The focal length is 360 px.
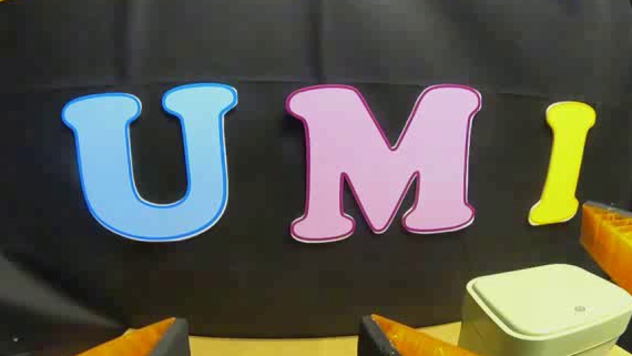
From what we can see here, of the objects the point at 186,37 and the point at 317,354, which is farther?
the point at 317,354

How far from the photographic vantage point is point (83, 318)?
2.102 ft

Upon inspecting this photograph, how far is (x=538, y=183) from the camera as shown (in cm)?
67.0

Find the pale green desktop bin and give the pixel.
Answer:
(546, 317)

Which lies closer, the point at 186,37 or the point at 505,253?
the point at 186,37

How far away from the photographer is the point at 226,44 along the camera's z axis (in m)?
0.550

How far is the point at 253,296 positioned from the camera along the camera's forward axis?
658 mm

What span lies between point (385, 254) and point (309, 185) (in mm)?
216

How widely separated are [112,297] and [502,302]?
72.7 cm

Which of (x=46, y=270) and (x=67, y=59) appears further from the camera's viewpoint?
(x=46, y=270)

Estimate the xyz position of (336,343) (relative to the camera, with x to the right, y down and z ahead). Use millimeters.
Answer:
(57, 413, 709)

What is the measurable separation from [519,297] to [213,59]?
621 millimetres

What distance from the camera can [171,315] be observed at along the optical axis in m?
0.662

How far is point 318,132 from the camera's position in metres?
0.588

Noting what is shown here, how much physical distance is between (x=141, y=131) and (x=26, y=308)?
55.7 centimetres

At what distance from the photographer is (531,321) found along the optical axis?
317 millimetres

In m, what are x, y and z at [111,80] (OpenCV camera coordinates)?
(-0.355, -0.195, 0.526)

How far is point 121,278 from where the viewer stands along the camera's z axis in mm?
619
